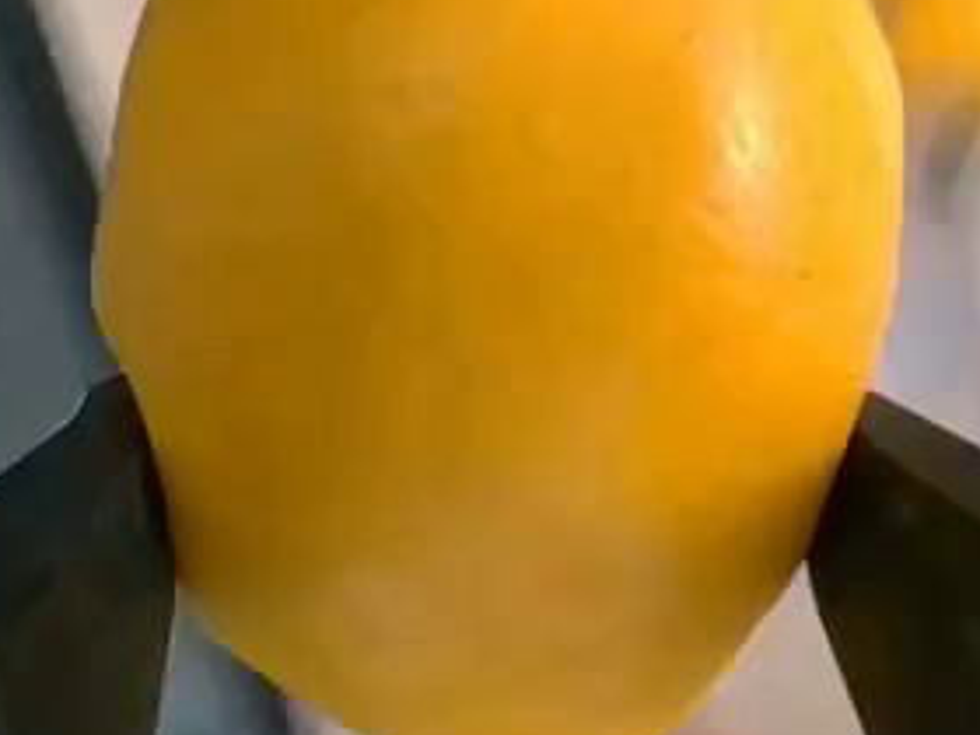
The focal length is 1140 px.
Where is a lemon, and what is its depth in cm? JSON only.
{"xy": [502, 239], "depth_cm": 7.4}
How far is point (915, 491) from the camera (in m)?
0.084
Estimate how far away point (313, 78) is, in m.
0.076
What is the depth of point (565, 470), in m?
0.077
